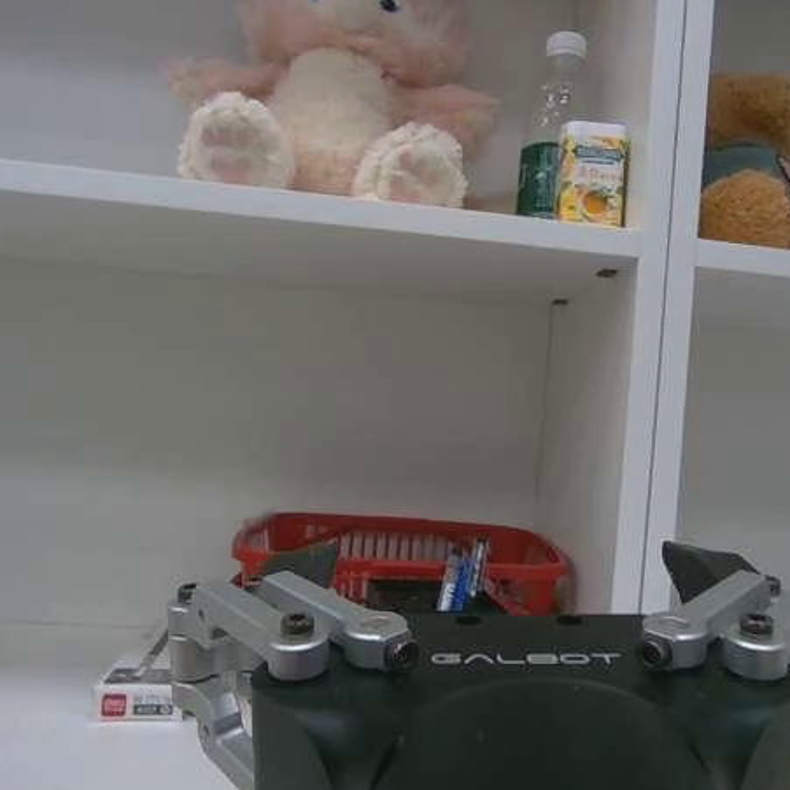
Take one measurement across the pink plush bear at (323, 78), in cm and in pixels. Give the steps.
True size ≈ 23.5 cm
Endpoints: (177, 64), (483, 95)
Apparent size = √((483 - 177)² + (95 - 64)²) = 308 px
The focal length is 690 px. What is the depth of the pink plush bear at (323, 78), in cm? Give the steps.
Depth = focal length · true size / apparent size = 690 · 23.5 / 308 = 52.6 cm
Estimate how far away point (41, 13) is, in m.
0.621
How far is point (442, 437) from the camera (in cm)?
65.7
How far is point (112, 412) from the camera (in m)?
0.625
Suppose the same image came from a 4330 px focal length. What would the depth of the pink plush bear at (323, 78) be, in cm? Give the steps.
Depth = focal length · true size / apparent size = 4330 · 23.5 / 308 = 330.4 cm
